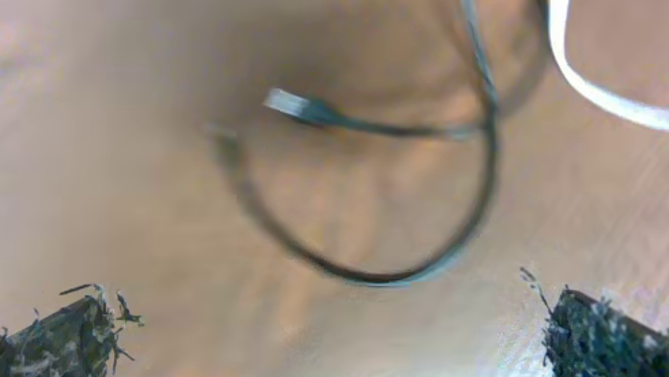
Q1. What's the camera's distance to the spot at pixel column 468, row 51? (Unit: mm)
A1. 241 mm from the camera.

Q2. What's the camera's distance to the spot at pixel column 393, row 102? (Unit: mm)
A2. 246 mm from the camera.

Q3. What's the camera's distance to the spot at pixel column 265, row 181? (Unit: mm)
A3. 253 mm from the camera.

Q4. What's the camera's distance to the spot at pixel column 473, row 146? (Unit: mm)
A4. 236 mm from the camera.

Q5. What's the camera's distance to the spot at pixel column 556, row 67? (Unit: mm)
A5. 233 mm from the camera.

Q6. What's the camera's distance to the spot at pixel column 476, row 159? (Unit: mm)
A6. 235 mm from the camera.

